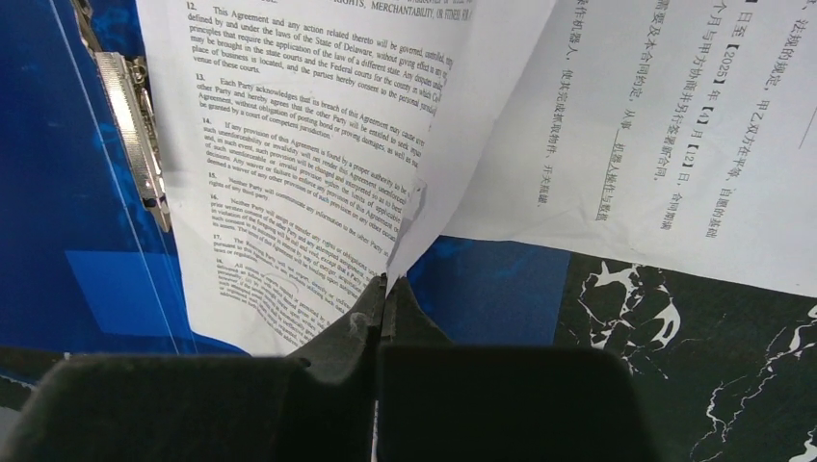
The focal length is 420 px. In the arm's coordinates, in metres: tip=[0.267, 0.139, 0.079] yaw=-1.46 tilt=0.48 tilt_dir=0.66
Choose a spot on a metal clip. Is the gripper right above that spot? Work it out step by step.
Metal clip: pixel (123, 71)
Spot straight below the gripper: (421, 222)
Gap right in the image: about -0.137 m
Gap up in the image: about 0.065 m
Image right, in the arm's axes = (cos(yaw), sin(yaw)) = (cos(-1.46), sin(-1.46)) = (0.111, -0.994)
Image up, in the arm's axes = (-sin(yaw), cos(yaw)) = (0.994, 0.111)
Move = gap right * image right + gap up * image up = -0.137 * (0.111, -0.994) + 0.065 * (0.994, 0.111) = (0.049, 0.143) m
Target = tip + move = (0.267, 0.139) + (0.049, 0.143) = (0.316, 0.282) m
Length of the move = sqrt(0.049^2 + 0.143^2) = 0.151 m
Lined up (within 0.02 m)? 0.151 >= 0.02, so no
